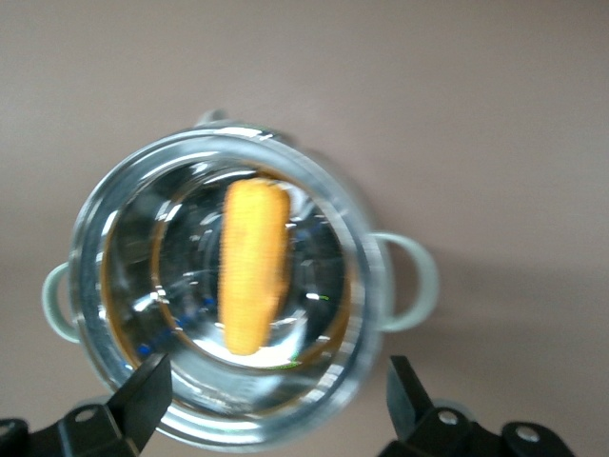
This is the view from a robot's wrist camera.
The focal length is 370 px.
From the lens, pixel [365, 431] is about 397 millimetres away.
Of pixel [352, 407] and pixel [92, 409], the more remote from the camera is pixel [352, 407].
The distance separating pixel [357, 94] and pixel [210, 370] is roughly 297 millimetres.
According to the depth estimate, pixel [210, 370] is 333 millimetres from the camera.
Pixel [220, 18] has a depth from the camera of 377 millimetres.
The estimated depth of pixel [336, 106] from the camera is 367 millimetres.
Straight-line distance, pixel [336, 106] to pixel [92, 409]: 325 millimetres.
